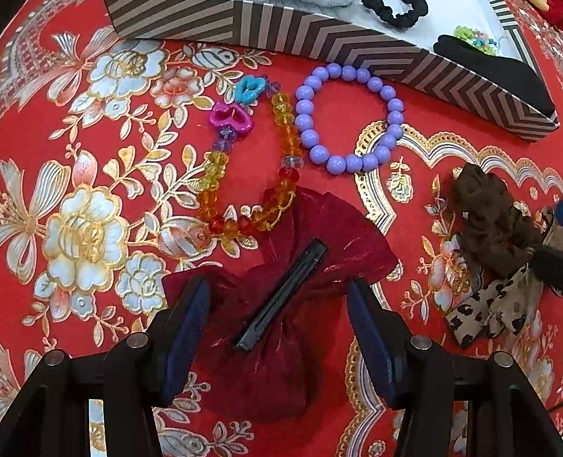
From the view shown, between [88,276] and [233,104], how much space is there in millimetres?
110

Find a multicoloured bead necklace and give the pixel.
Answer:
(251,169)

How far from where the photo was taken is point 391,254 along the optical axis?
13.5 centimetres

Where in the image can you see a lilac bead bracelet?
(348, 118)

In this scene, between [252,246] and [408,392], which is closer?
[408,392]

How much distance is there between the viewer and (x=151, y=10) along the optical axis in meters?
0.119

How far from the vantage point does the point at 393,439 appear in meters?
0.127

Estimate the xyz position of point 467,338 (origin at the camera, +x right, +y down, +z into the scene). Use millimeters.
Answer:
(100, 60, 130)

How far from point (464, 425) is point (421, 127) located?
7.57 inches

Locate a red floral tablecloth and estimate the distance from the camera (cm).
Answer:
(53,169), 12.4 cm

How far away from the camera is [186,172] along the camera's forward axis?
0.442ft

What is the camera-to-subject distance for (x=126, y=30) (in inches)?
5.23

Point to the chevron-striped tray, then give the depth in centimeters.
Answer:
(329, 38), 13.5 centimeters

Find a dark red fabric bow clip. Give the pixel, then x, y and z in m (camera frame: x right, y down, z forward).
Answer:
(281, 284), at (0.000, 0.022, 0.116)

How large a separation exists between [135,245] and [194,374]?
0.212ft

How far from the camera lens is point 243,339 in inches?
4.23

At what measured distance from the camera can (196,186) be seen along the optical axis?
5.28 inches

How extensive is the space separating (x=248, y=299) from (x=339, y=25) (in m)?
0.138

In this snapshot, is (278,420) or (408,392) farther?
(278,420)

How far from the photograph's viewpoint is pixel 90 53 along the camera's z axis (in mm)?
138

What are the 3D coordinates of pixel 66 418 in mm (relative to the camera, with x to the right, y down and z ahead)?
(-52, 48, 47)

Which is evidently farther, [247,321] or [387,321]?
[247,321]
